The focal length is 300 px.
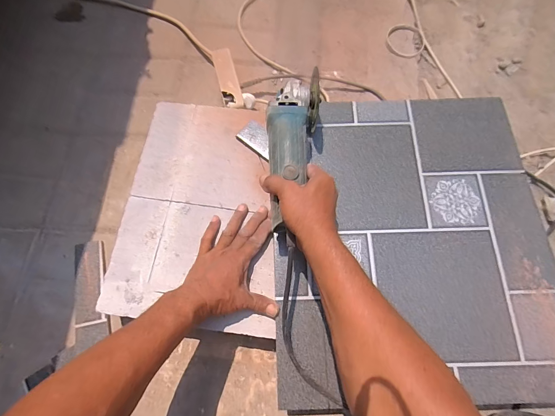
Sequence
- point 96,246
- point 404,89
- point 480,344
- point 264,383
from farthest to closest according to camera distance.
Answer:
point 404,89 → point 96,246 → point 264,383 → point 480,344

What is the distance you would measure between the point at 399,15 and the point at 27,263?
990 millimetres

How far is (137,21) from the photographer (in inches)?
30.09

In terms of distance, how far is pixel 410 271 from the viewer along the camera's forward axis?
18.71 inches

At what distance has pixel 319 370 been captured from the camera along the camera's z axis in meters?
0.436

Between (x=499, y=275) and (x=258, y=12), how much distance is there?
774 mm

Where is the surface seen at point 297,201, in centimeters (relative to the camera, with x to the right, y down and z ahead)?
(2.6, -0.8, 38.1)

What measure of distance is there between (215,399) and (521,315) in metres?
0.500

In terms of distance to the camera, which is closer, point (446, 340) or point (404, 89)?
point (446, 340)

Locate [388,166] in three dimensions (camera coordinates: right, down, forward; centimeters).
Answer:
(19.4, -7.3, 53.1)

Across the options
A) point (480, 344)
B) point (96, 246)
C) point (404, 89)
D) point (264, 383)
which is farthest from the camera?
point (404, 89)

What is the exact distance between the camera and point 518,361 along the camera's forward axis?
438 mm

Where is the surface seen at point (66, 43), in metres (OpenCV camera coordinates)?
(-0.533, -0.416, 0.768)

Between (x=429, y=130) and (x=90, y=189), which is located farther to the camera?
(x=90, y=189)

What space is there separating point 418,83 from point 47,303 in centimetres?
88.1

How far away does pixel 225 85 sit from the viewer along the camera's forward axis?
2.112 feet

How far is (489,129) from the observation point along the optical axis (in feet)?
1.779

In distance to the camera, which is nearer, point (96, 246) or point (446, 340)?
point (446, 340)

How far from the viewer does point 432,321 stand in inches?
17.84

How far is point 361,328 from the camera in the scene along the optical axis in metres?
0.292

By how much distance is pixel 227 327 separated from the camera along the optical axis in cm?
47.0

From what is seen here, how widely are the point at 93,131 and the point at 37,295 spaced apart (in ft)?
1.161

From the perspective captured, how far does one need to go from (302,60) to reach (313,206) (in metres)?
0.501
